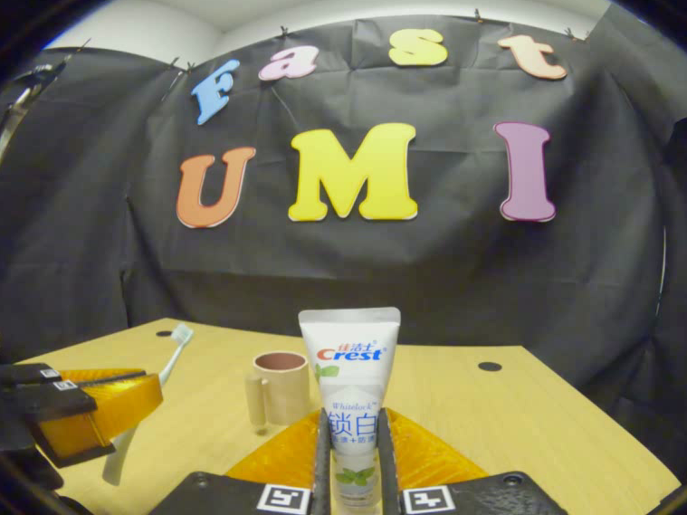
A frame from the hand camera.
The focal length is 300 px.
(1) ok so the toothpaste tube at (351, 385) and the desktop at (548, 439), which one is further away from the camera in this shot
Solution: The desktop is the farther one.
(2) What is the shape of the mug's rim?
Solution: Round.
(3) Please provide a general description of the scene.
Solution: A gripper holds a white tube upright above a light wooden table, with a mug standing behind it. A second gripper at the left is beside a toothbrush. Colorful letters are mounted on a black sheet in the background.
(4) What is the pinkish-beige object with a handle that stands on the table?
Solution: A mug.
